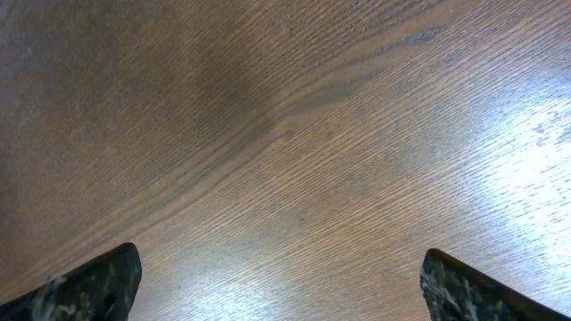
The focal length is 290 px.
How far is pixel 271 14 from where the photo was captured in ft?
0.55

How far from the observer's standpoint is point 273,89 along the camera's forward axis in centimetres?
18.0

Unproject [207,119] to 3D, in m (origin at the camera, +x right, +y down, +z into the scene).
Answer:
(-0.051, -0.026, 0.194)

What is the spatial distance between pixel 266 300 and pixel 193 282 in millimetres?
64

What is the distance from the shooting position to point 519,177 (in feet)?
0.56

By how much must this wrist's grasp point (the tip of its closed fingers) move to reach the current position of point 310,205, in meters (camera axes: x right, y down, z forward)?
(0.019, -0.003, 0.106)

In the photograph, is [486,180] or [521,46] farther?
[486,180]

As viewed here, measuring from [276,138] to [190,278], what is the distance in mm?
146

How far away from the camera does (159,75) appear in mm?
190

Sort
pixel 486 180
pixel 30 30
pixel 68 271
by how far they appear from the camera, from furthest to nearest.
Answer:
pixel 68 271 → pixel 30 30 → pixel 486 180

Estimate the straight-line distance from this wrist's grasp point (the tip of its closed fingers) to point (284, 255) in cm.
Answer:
12.9

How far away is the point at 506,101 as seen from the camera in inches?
6.22

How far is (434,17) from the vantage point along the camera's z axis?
0.498 ft

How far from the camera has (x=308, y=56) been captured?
17.0 cm

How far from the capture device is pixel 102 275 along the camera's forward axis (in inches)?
2.91

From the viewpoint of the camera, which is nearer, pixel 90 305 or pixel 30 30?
pixel 90 305

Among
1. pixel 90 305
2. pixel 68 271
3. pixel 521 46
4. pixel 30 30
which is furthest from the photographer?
pixel 68 271

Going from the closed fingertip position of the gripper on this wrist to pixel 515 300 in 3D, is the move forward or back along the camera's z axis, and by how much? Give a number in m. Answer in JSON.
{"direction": "back", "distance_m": 0.032}

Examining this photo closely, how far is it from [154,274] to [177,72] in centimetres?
17.3

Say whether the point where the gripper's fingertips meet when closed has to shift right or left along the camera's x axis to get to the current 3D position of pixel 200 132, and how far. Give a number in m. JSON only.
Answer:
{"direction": "left", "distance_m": 0.056}

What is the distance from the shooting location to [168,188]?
0.714ft

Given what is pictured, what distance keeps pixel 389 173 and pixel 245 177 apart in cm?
9.5

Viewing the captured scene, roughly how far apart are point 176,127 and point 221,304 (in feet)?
0.51

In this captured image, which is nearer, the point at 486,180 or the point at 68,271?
the point at 486,180

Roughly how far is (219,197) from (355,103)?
0.12 meters

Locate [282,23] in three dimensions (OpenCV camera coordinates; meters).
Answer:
(0.000, -0.078, 0.166)

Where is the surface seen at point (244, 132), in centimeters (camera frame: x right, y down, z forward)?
(-2.6, -1.8, 19.2)
